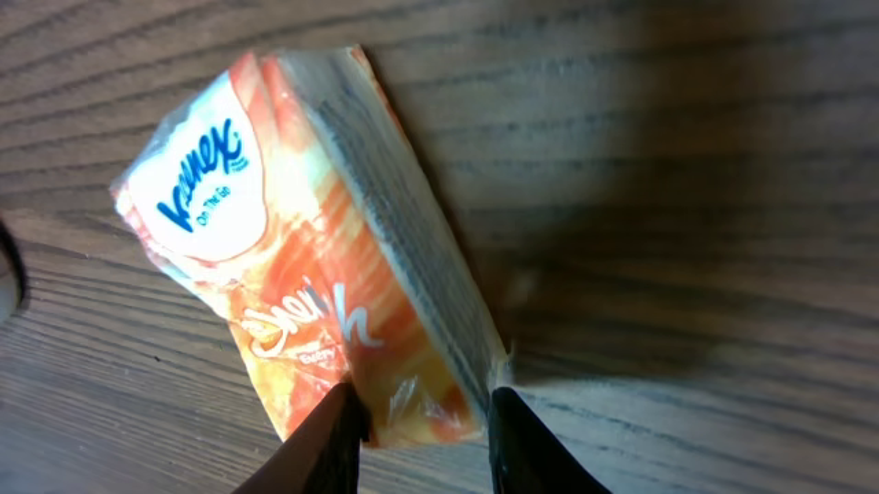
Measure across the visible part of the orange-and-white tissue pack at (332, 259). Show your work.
Physical span ≈ 5.5 cm
Edge pixels: (219, 316), (438, 207)
Span in pixels = √((438 − 219)² + (316 − 207)²) = 245 px
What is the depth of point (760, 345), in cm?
8.1
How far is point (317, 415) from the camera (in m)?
0.077
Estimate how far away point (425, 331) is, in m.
0.082
